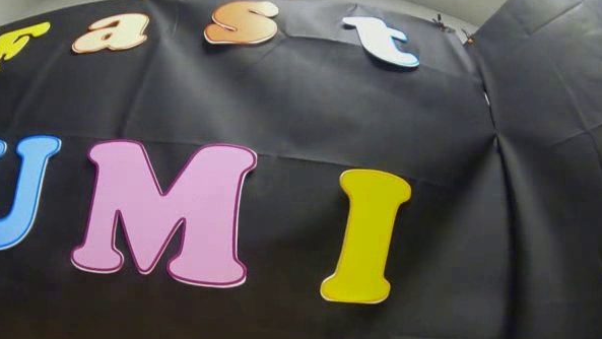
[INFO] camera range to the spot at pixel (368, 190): 67.8 cm
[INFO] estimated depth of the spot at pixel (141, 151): 62.8 cm
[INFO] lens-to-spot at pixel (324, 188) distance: 66.5 cm
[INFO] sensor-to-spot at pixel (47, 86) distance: 66.8 cm
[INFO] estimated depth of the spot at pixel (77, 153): 60.2 cm
